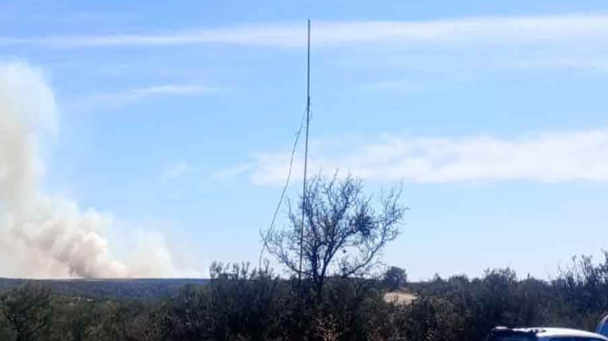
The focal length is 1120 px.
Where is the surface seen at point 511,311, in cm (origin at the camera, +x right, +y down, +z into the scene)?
(510, 347, 2760)

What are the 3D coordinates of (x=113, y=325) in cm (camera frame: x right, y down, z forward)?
(-422, 345, 2486)

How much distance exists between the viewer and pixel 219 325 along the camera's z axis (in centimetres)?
2243

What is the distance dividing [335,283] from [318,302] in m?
0.92

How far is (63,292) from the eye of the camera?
4577 centimetres

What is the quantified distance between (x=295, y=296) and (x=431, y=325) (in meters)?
3.43

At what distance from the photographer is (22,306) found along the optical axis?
23.0 m

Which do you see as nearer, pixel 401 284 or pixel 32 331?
pixel 32 331

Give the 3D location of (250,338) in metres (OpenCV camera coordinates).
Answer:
(-1.08, 3.37, 22.48)

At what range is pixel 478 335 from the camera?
2686 centimetres

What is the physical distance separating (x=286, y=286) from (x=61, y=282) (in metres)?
46.1

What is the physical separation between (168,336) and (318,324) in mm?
3194

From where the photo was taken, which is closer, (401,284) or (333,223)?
(333,223)

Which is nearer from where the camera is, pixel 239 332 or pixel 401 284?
pixel 239 332

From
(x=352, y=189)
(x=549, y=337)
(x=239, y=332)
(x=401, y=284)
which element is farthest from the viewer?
(x=401, y=284)

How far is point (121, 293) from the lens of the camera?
54.2 m

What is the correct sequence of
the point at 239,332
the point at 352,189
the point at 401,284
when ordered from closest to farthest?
the point at 239,332 → the point at 352,189 → the point at 401,284

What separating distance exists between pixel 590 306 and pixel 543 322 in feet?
27.5

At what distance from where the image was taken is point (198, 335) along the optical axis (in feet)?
73.6

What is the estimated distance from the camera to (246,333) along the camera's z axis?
74.0ft

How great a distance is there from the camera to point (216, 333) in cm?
2237

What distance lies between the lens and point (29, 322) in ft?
74.9

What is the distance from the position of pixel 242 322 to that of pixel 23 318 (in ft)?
14.7
